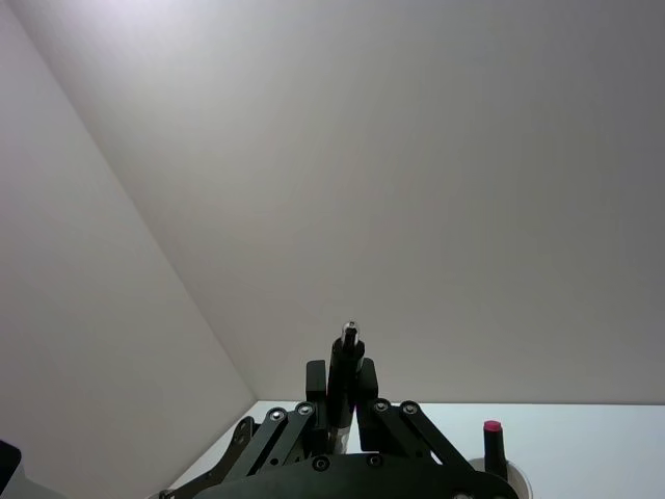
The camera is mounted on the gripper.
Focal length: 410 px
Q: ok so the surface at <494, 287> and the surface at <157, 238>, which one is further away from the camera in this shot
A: the surface at <157, 238>
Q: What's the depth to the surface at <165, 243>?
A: around 35 inches
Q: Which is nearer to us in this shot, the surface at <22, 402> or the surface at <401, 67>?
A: the surface at <401, 67>
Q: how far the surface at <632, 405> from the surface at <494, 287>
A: around 9 inches
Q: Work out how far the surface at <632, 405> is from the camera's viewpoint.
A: around 21 inches
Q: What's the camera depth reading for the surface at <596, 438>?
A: around 21 inches
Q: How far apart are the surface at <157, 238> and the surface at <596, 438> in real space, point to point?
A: around 34 inches
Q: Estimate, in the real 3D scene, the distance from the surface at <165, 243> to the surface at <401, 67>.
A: around 25 inches
